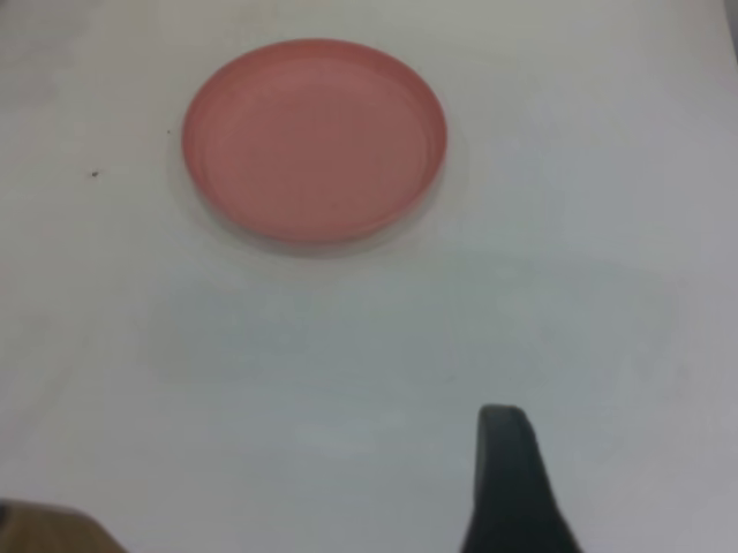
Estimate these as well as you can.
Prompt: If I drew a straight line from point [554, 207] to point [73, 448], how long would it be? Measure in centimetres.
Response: 37.7 centimetres

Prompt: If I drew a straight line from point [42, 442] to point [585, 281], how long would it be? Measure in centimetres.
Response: 37.7 centimetres

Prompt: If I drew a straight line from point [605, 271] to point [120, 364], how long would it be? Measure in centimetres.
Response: 34.5 centimetres

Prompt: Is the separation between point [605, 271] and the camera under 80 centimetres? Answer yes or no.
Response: Yes

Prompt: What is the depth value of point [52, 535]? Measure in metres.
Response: 0.404 metres

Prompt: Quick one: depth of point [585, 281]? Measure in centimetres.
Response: 50.6 centimetres

